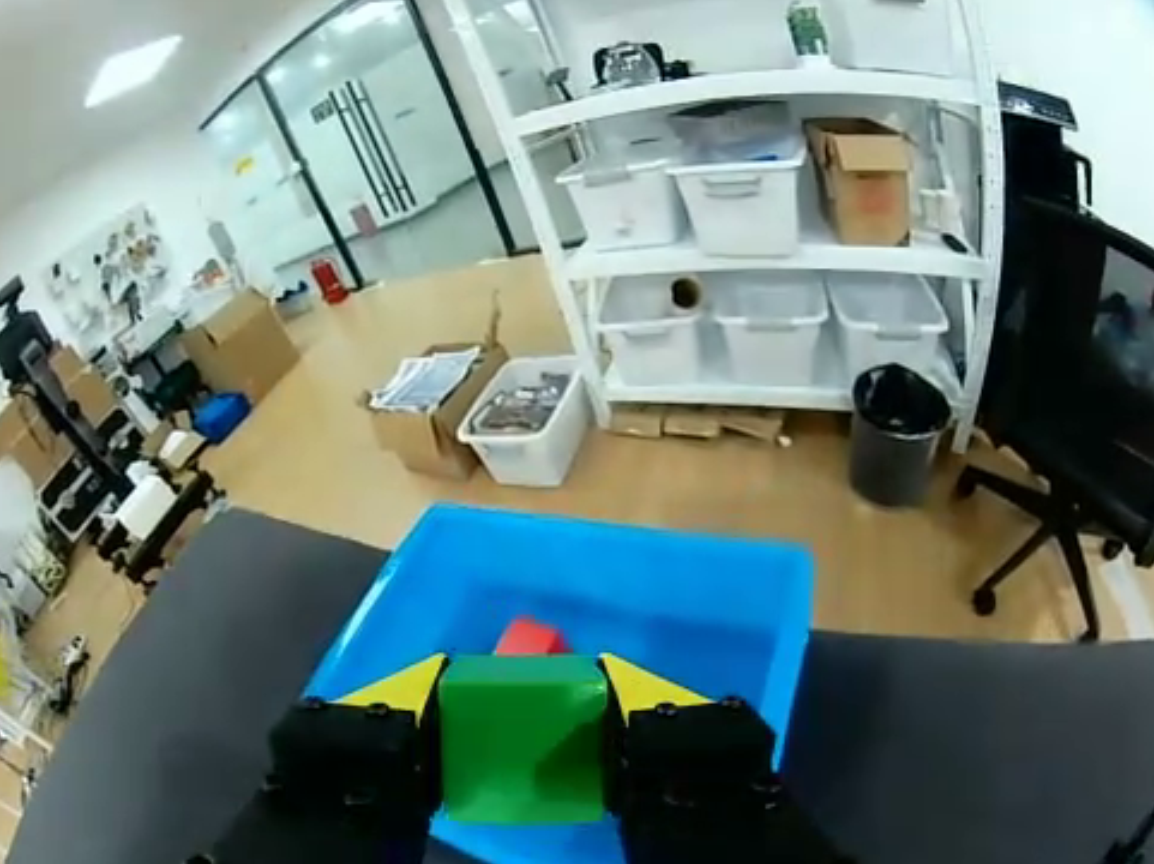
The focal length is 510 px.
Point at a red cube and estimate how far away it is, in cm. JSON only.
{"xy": [531, 634], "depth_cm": 26.5}
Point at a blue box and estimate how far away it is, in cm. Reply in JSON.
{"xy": [742, 603], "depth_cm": 24.4}
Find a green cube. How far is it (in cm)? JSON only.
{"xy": [526, 738], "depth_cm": 9.2}
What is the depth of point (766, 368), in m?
1.221
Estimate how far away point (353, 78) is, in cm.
252.1
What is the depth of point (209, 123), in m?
2.933
